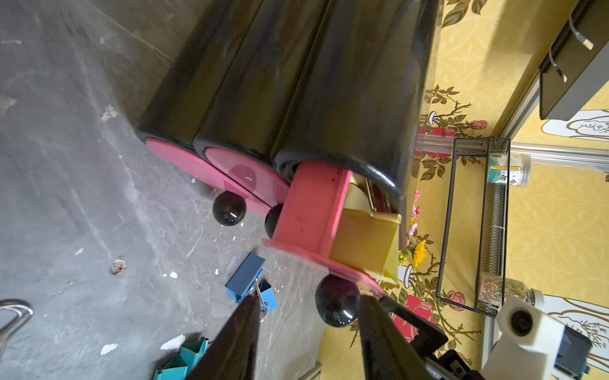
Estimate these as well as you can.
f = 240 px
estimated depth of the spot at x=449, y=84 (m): 0.602
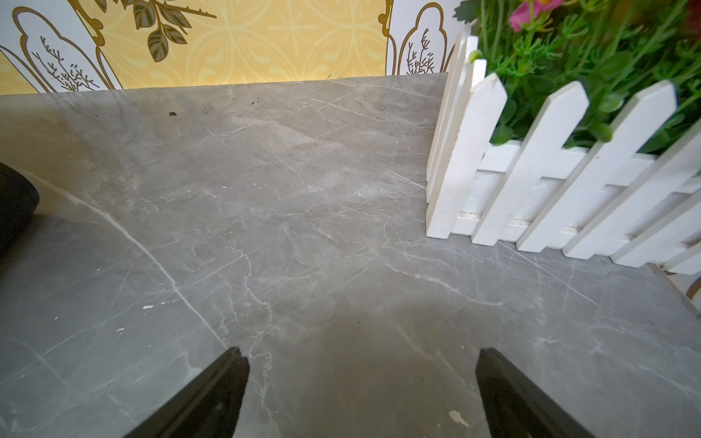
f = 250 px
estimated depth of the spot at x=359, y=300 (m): 0.176
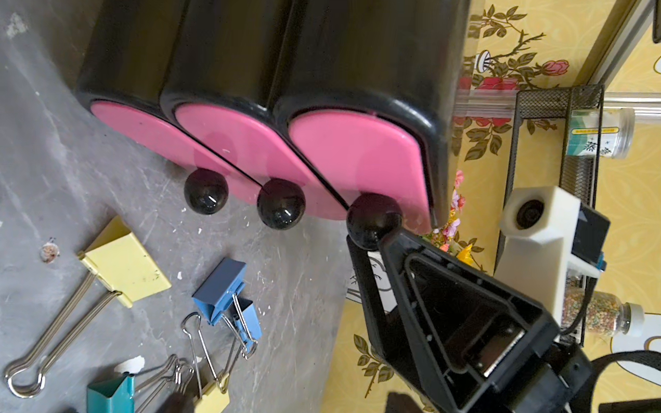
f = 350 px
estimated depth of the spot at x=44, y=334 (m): 0.171
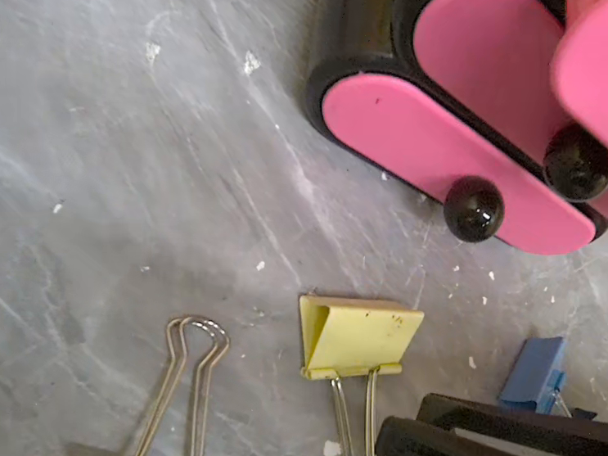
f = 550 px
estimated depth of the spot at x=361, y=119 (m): 0.250
